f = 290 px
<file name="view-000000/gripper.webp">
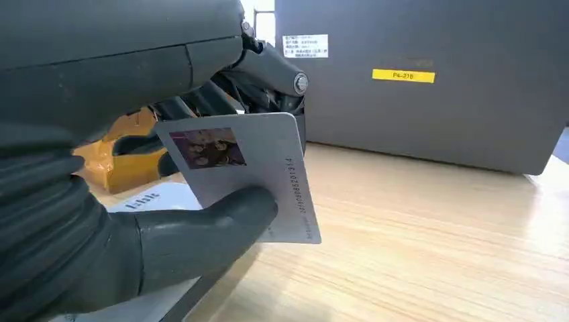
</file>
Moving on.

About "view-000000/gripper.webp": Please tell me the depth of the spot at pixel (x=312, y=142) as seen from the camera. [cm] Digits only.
46.5

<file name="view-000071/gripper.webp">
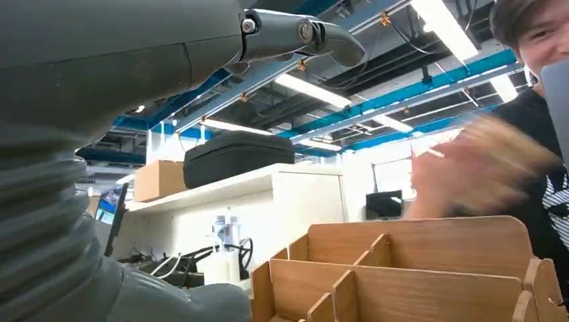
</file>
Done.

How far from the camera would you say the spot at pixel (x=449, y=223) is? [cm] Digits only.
20.6

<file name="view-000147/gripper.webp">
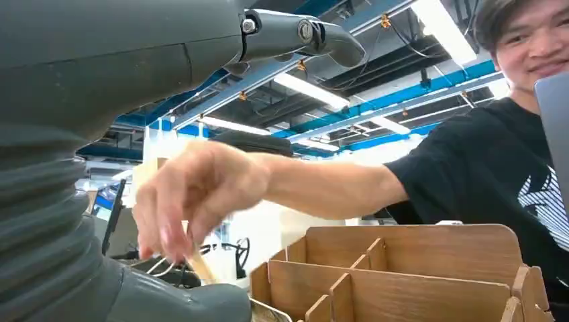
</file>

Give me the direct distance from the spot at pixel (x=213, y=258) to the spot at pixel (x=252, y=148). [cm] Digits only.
25.8

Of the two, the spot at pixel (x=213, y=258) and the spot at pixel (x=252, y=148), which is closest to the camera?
spot at pixel (x=213, y=258)

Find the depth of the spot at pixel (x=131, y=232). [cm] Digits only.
134.0

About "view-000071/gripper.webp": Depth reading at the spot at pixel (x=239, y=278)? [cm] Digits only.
59.8

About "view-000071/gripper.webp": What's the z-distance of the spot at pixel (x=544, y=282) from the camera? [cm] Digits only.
14.5

